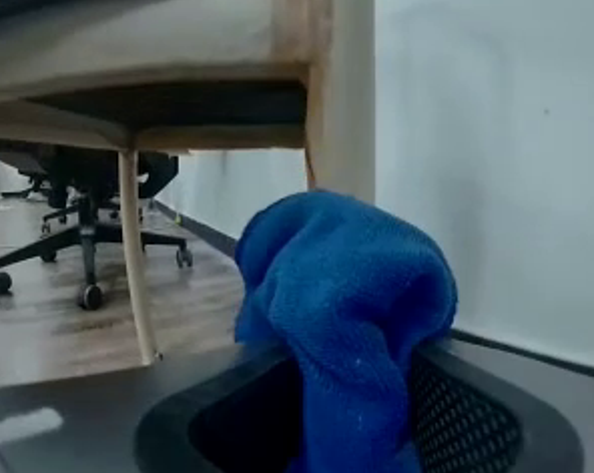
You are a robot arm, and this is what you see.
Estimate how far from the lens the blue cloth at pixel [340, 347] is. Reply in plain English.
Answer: I'd say 0.080 m.
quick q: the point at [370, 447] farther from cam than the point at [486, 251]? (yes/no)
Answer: no
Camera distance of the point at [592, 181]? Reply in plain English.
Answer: That's 0.231 m.
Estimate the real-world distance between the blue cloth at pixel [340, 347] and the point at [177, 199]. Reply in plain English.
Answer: About 1.983 m, straight-line.
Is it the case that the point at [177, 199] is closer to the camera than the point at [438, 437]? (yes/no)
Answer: no
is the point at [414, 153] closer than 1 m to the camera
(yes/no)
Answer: yes
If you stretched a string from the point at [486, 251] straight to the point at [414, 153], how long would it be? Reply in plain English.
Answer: Just about 0.188 m.
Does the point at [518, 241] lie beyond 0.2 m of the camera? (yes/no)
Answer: yes
